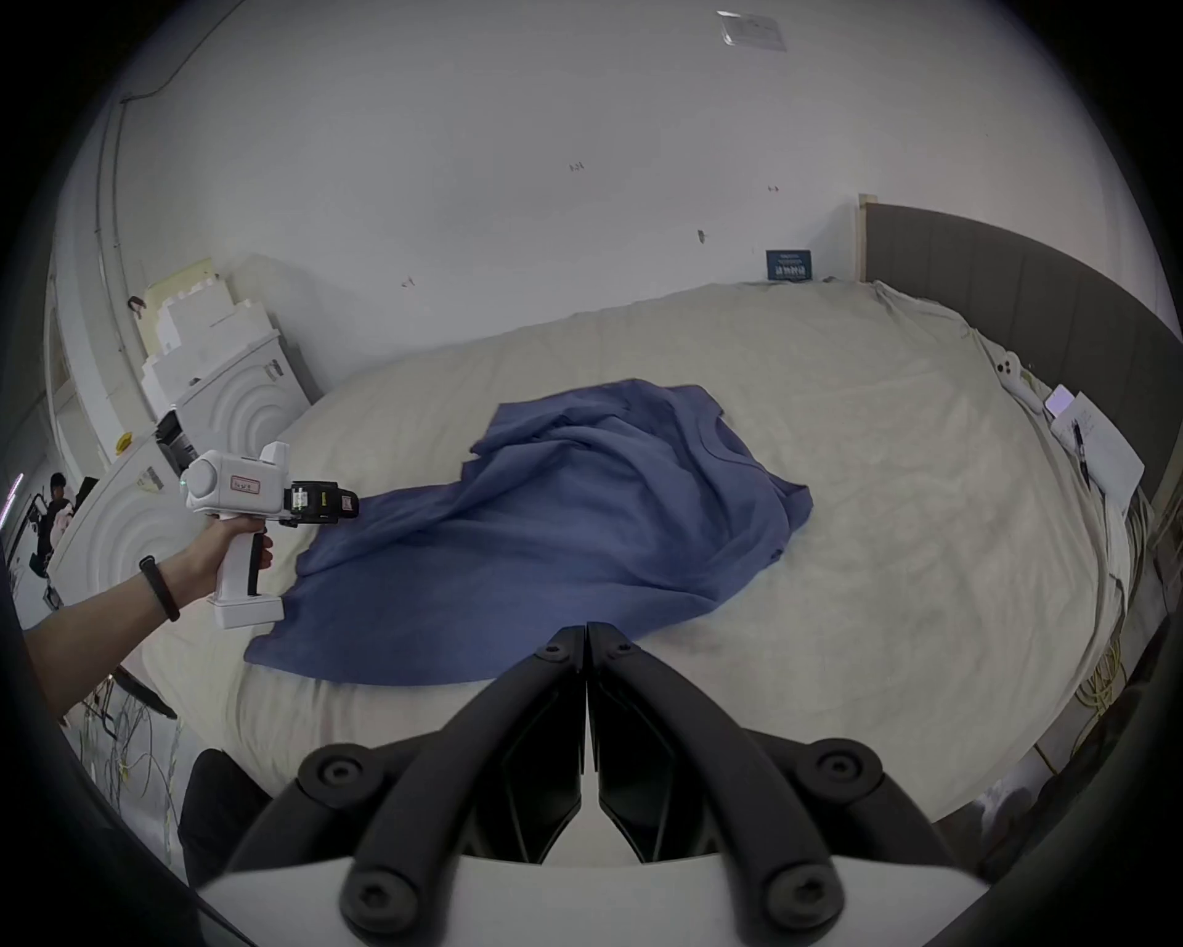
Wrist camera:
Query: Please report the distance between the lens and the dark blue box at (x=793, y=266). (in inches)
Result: 36.3 inches
